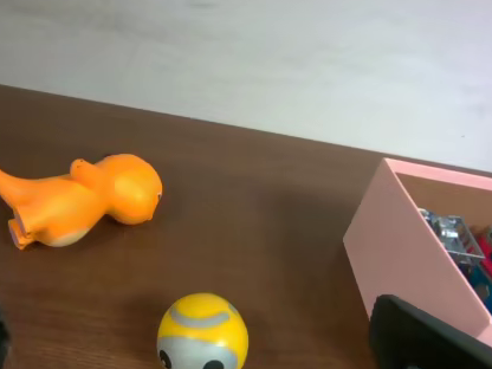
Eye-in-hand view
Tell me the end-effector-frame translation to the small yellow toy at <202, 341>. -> right 7 mm, down 107 mm, forward 87 mm
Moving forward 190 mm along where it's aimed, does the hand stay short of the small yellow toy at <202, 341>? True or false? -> false
